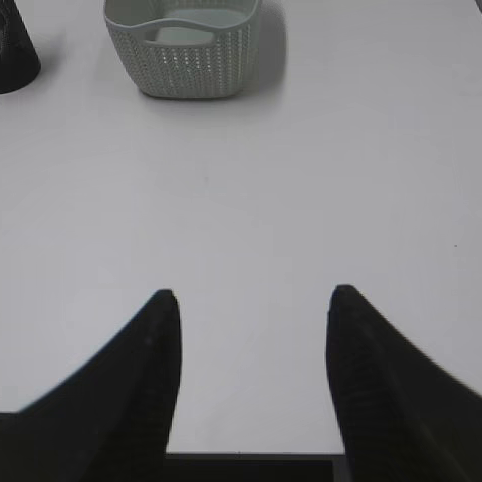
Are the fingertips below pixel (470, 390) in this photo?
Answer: No.
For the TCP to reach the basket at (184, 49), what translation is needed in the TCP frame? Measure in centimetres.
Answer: That's 5.9 cm left, 3.0 cm up and 38.4 cm forward.
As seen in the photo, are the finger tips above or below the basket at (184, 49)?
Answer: In the photo, the finger tips are below the basket at (184, 49).
